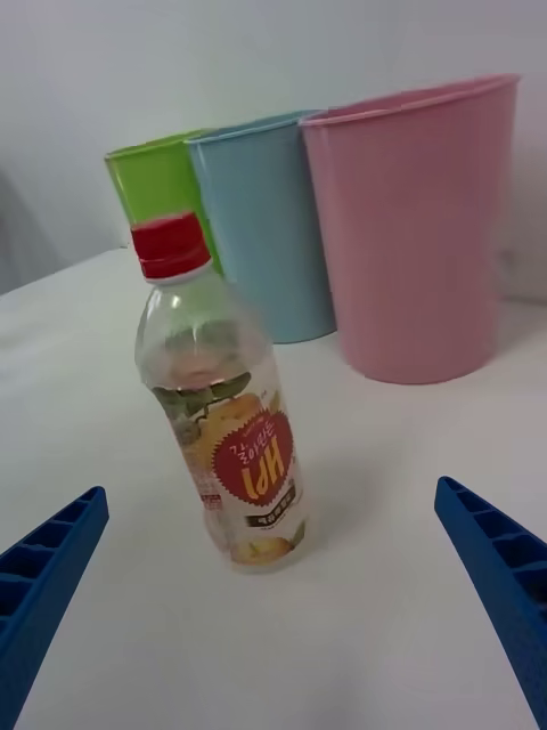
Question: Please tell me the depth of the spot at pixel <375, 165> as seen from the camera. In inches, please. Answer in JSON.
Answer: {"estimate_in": 12.5}

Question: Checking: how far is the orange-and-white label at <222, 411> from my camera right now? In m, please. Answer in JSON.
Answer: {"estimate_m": 0.211}

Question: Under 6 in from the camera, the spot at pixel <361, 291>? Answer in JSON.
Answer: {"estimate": false}

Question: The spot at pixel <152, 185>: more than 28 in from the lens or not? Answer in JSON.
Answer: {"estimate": false}

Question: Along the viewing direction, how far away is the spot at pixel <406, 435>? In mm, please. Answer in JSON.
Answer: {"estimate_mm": 354}

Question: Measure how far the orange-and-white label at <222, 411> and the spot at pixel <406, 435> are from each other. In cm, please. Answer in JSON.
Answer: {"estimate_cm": 19.6}

